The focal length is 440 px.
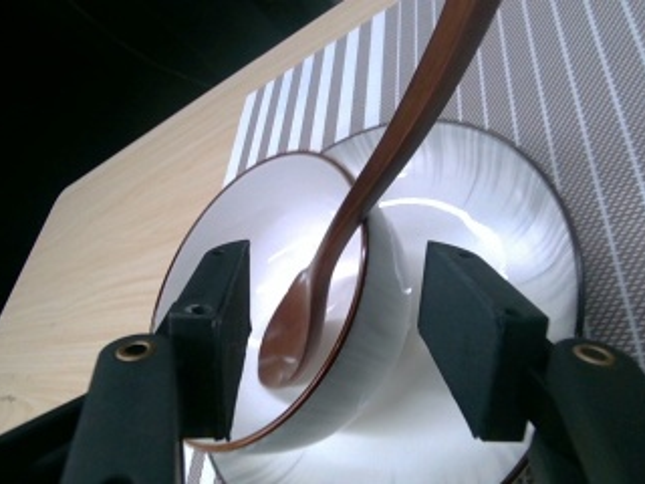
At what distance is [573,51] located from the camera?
213 millimetres

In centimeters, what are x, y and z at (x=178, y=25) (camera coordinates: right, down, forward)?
(-48.4, -72.6, 143.0)

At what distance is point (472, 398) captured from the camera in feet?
0.268

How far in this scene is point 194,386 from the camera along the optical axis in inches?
2.96

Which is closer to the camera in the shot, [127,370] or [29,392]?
[127,370]

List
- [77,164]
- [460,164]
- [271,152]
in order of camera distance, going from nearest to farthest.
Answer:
1. [460,164]
2. [271,152]
3. [77,164]

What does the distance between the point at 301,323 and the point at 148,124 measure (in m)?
1.577

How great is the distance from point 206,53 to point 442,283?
1635 millimetres

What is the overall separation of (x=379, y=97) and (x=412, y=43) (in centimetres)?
4.4

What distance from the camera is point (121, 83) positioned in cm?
144.9

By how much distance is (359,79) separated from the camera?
311 mm

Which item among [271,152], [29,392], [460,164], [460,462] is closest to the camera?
[460,462]

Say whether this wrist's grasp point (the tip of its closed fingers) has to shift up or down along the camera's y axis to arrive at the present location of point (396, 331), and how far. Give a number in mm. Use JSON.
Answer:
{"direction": "down", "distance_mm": 21}

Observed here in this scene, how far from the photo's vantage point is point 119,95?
4.789 ft

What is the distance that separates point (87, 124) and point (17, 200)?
0.341 m

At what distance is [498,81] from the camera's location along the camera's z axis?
0.761 feet

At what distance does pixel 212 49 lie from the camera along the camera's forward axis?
4.978 feet

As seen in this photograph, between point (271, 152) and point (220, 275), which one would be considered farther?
point (271, 152)

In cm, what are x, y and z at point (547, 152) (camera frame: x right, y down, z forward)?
(9.7, -3.9, 19.7)

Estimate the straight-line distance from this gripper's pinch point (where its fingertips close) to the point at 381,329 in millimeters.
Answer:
36

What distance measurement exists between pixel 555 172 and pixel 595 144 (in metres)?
0.018

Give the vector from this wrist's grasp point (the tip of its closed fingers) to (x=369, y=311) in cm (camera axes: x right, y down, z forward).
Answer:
(1.3, 1.2, 1.9)

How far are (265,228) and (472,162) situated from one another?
0.095m

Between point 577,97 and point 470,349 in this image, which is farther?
point 577,97

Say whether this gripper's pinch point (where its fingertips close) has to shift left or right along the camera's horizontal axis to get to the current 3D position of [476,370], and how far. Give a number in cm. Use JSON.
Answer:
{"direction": "right", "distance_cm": 2.6}

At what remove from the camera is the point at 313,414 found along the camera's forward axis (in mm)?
129

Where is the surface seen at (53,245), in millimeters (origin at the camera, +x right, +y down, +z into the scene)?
(-387, 4, 601)
